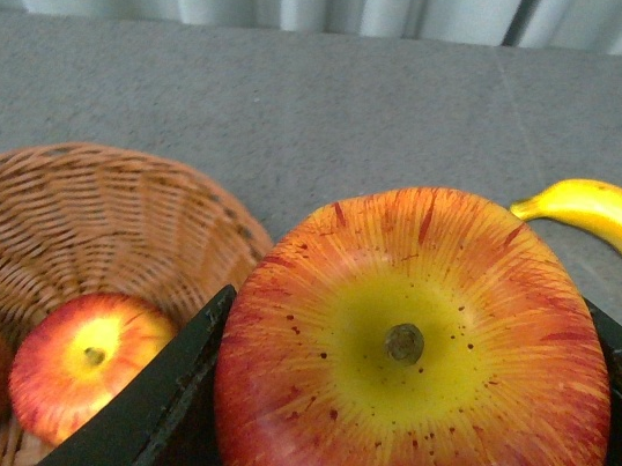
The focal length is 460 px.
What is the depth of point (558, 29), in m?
0.521
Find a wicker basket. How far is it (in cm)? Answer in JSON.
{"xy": [75, 217], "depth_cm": 28.5}
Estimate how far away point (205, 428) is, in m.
0.072
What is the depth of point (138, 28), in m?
0.452
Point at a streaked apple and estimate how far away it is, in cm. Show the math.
Position in the image: (409, 330)
Endpoints: (226, 326), (593, 326)
Span in the image = 593 - 226 = 367 px
Actual span ≈ 5.9 cm
Distance = focal length · actual span / span in the image = 460 · 5.9 / 367 = 7.4 cm
